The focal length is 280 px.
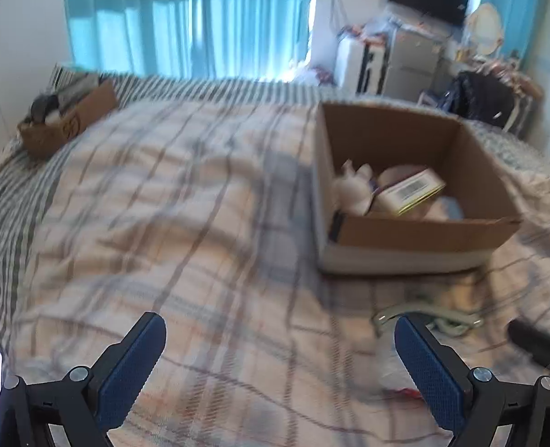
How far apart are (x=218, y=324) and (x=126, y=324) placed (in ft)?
0.22

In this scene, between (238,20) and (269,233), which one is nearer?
(269,233)

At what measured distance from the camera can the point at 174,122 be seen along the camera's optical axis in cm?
43.6

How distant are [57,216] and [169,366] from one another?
0.25m

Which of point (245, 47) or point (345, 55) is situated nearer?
point (345, 55)

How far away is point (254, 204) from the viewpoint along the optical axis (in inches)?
11.96

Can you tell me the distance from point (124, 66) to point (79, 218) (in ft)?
3.55

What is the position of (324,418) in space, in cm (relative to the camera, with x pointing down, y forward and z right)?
(13.3, 15.4, 3.4)

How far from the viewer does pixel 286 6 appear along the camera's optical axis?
1.75 meters

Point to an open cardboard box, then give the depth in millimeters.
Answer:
(420, 238), 220 millimeters

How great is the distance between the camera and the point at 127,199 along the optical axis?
0.27m

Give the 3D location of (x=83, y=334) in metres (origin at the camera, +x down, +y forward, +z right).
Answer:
(0.074, 0.145, -0.131)

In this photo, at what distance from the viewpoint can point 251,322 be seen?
20.3 centimetres

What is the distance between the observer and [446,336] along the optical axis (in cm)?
23.0

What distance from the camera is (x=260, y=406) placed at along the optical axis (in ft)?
0.46

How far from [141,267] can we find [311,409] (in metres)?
0.17

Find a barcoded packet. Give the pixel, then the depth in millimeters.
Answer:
[410, 191], 222 millimeters

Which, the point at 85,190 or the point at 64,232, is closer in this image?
the point at 64,232

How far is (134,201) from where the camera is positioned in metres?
0.27

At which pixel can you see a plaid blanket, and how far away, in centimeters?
[200,242], 24.6 centimeters

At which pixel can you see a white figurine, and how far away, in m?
(350, 191), 0.293 m
